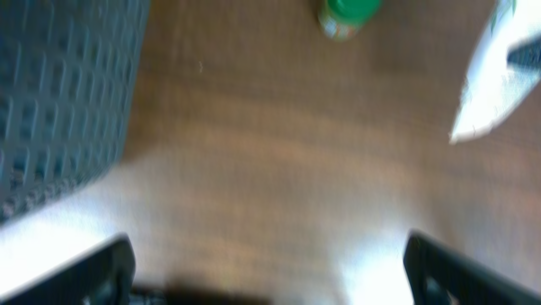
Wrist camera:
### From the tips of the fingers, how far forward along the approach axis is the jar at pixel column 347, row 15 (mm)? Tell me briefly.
Estimated 317 millimeters.

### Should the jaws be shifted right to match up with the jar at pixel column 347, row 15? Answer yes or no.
Yes

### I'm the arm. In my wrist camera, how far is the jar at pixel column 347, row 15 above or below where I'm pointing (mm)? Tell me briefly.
Target offset 76 millimeters up.

